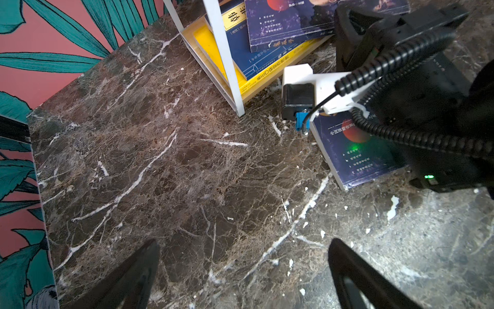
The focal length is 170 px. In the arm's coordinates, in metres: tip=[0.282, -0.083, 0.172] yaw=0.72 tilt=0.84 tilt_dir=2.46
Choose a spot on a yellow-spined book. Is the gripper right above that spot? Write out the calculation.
Yellow-spined book: at (203, 34)
Going straight down, the gripper lands at: (263, 230)
Error right in the image: about -0.085 m
Error up in the image: about 0.290 m
Image right, in the arm's axes = (cos(yaw), sin(yaw)) = (cos(0.72), sin(0.72)) = (0.752, 0.659)
Image up, in the arm's axes = (-sin(yaw), cos(yaw)) = (-0.659, 0.752)
Move = error right * image right + error up * image up = -0.085 * (0.752, 0.659) + 0.290 * (-0.659, 0.752) = (-0.255, 0.162) m
Target = tip + move = (0.282, -0.083) + (-0.255, 0.162) = (0.027, 0.079) m
Length of the move = sqrt((-0.255)^2 + 0.162^2) = 0.302 m
Lined up (within 0.02 m)? 0.302 >= 0.02, so no
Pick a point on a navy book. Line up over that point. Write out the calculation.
Navy book: at (251, 62)
Going straight down, the gripper lands at: (263, 230)
Error right in the image: about -0.004 m
Error up in the image: about 0.215 m
Image right, in the arm's axes = (cos(yaw), sin(yaw)) = (cos(0.72), sin(0.72)) = (0.752, 0.659)
Image up, in the arm's axes = (-sin(yaw), cos(yaw)) = (-0.659, 0.752)
Move = error right * image right + error up * image up = -0.004 * (0.752, 0.659) + 0.215 * (-0.659, 0.752) = (-0.145, 0.159) m
Target = tip + move = (0.282, -0.083) + (-0.145, 0.159) = (0.137, 0.076) m
Length of the move = sqrt((-0.145)^2 + 0.159^2) = 0.215 m
Lined up before the move (within 0.02 m)? 0.215 >= 0.02, so no
